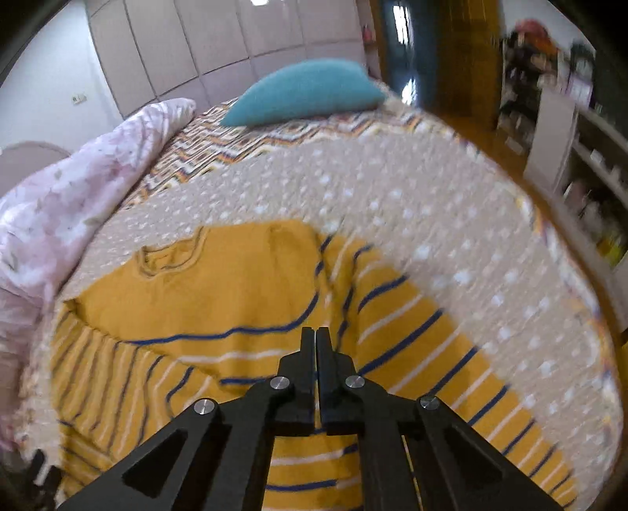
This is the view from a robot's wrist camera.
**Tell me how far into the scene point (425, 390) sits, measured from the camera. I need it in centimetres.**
13.0cm.

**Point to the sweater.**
(219, 310)

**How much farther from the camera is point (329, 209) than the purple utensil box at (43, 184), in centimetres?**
I don't see any purple utensil box in this image.

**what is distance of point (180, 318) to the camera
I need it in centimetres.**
Looks like 20.8cm.

